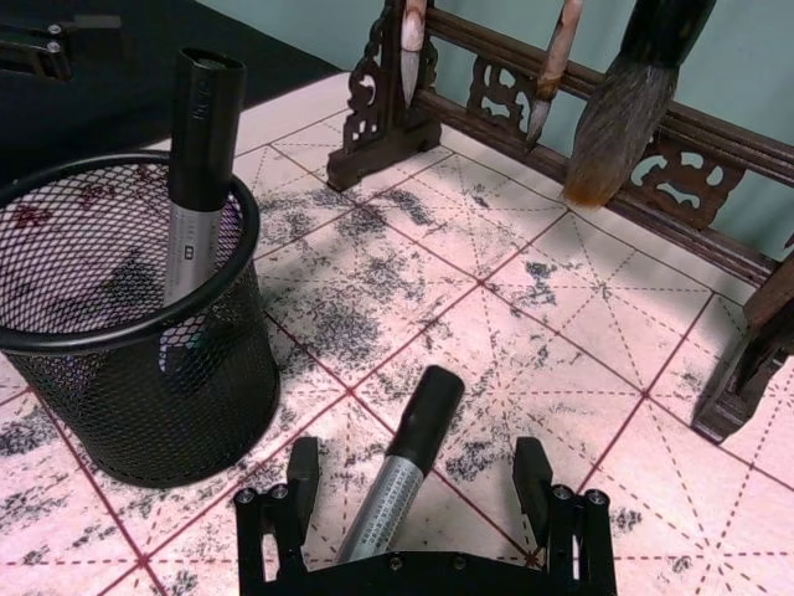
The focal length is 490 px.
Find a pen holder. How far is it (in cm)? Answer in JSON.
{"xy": [164, 415], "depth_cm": 15.1}
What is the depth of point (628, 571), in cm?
17.2
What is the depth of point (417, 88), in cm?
28.8
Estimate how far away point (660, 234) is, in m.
0.227
